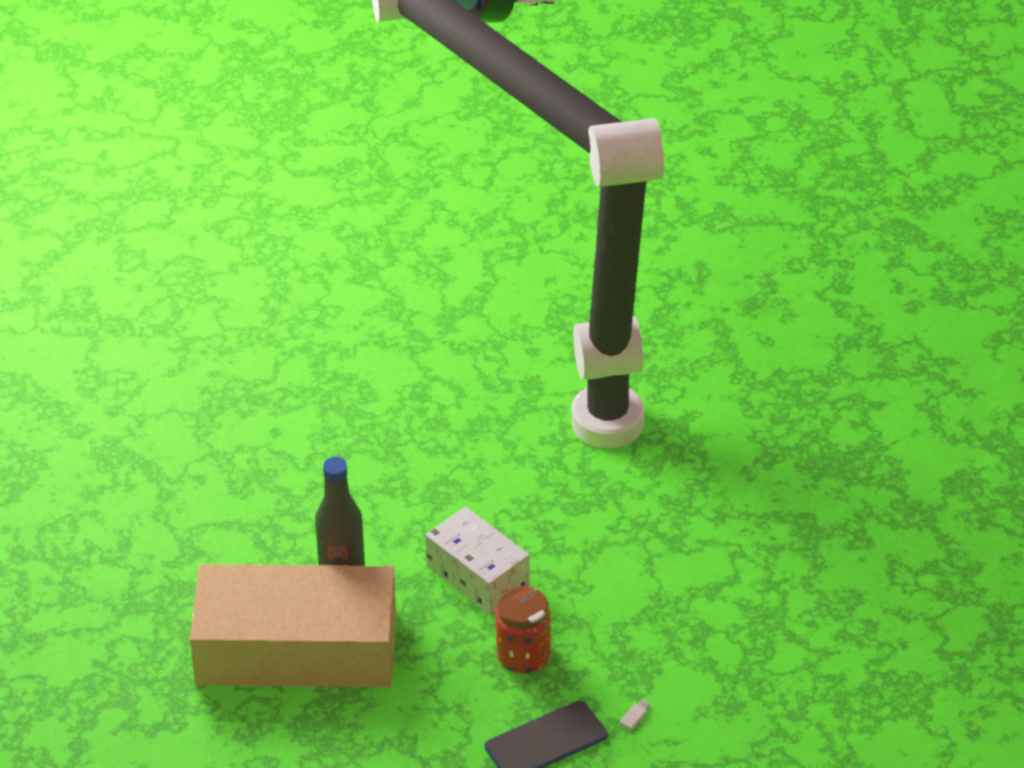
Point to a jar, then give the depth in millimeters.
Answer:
(523, 630), 4416 millimeters

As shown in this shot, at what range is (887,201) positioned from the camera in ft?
16.75

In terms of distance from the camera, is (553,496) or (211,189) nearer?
(553,496)

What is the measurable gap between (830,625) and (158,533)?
879 mm

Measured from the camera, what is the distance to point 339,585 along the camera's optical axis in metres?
4.47

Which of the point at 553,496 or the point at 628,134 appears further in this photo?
the point at 553,496

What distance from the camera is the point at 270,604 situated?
444.8 cm

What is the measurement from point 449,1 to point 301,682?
0.89m

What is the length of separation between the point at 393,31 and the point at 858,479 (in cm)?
114.5

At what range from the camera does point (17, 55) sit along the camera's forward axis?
17.615ft

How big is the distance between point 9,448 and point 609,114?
3.229 feet

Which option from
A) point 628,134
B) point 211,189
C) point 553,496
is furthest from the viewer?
point 211,189

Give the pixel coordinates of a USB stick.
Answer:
(634,715)

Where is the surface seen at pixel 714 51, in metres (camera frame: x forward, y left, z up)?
(5.354, -0.303, 0.497)

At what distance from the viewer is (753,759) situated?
14.334 ft

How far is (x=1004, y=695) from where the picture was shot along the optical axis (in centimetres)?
443.8

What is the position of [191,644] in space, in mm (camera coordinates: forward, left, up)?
(4413, 395, -321)

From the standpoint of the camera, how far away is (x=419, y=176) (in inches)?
203.07

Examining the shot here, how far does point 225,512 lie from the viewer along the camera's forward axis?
4681 millimetres
